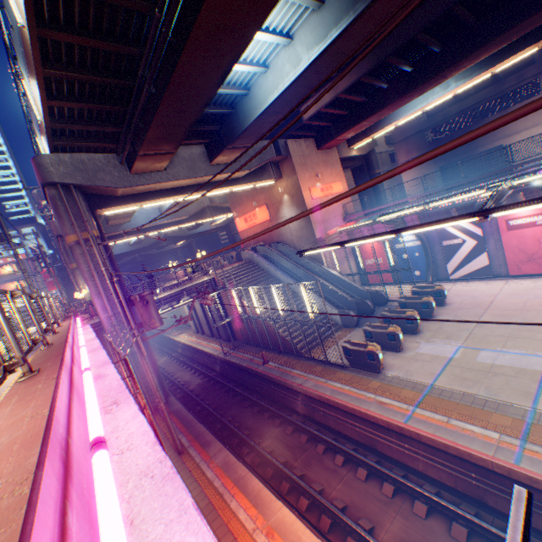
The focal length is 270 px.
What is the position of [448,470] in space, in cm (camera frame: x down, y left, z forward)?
(618, -550, 840)

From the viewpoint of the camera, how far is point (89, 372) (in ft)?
11.3

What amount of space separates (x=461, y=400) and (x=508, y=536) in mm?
10880

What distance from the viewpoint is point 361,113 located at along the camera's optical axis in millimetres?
21234

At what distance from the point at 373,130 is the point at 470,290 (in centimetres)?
1723

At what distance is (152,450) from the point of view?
2.39 m

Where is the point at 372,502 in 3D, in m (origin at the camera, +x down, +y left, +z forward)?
(7.36, -3.22, 8.61)

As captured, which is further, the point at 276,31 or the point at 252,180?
the point at 252,180

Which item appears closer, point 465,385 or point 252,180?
point 465,385

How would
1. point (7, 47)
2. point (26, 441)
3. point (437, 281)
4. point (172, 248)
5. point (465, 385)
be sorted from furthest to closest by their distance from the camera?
1. point (172, 248)
2. point (437, 281)
3. point (7, 47)
4. point (465, 385)
5. point (26, 441)

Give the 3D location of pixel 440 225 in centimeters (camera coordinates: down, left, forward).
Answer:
(-132, -494, 789)

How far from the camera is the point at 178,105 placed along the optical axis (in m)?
11.0

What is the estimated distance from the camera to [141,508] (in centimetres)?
182

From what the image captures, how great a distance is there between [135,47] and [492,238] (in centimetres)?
2209

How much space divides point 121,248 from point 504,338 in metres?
51.5

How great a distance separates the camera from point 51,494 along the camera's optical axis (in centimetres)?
122

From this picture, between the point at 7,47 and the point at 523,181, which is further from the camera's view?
the point at 7,47

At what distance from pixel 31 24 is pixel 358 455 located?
670 inches

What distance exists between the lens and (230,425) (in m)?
14.1

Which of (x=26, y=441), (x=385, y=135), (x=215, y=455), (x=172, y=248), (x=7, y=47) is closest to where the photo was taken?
(x=26, y=441)

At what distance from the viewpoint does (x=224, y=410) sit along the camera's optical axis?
640 inches

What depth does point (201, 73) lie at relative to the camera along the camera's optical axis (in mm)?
9531

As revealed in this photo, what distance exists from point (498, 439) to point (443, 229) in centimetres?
1570
